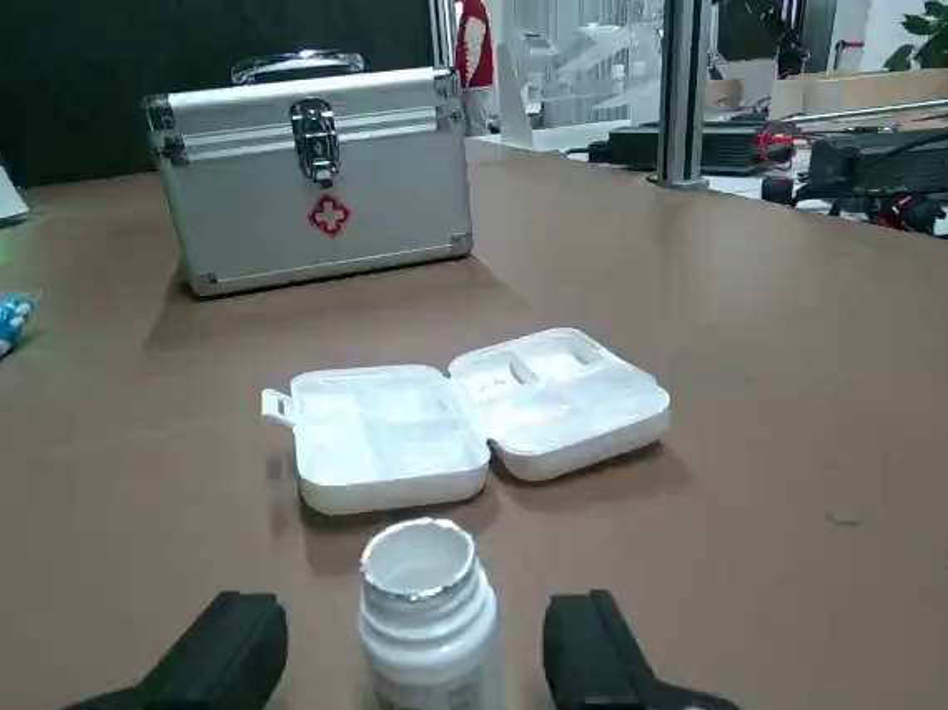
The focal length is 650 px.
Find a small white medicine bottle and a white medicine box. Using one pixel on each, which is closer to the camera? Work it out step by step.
Small white medicine bottle: pixel (431, 667), depth ≈ 13.8 cm
White medicine box: pixel (468, 418), depth ≈ 28.5 cm
Compare the depths: 13.8 < 28.5
Closer: small white medicine bottle
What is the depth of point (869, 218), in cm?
60.1
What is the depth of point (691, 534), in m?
0.225
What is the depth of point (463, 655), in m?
0.140
